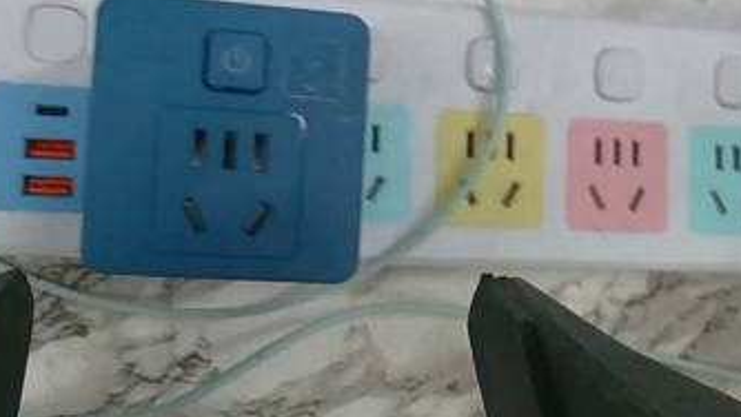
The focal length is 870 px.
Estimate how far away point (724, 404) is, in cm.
9.2
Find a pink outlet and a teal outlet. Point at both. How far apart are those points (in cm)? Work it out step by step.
Pink outlet: pixel (617, 158), depth ≈ 26.7 cm
Teal outlet: pixel (737, 163), depth ≈ 27.5 cm
Gap in the image plane ≈ 4.2 cm
Depth gap = 27.5 - 26.7 = 0.8 cm
Distance = √(gap in the image plane² + depth gap²) = √(4.2² + 0.8²) = 4.3 cm
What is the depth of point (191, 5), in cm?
18.1
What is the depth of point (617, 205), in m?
0.27
